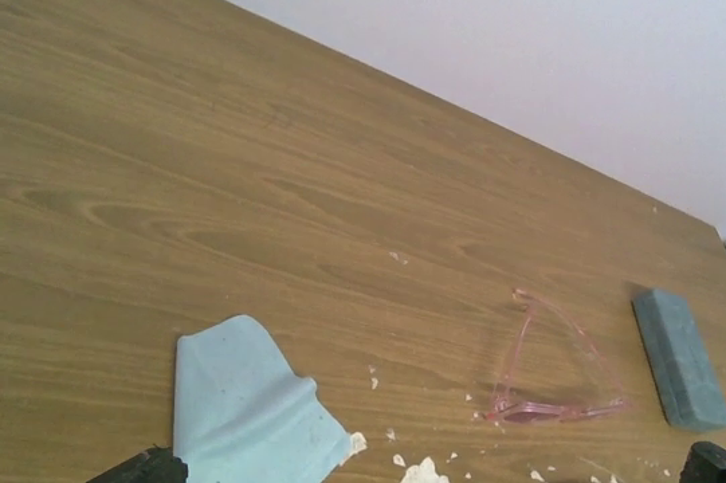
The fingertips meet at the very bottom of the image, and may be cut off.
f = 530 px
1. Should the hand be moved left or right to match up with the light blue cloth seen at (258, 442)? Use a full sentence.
From the hand's current position, the light blue cloth is to the left.
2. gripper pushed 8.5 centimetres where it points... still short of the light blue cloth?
Yep
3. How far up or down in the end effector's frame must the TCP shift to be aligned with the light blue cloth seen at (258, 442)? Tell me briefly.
Shift 14.7 centimetres down.
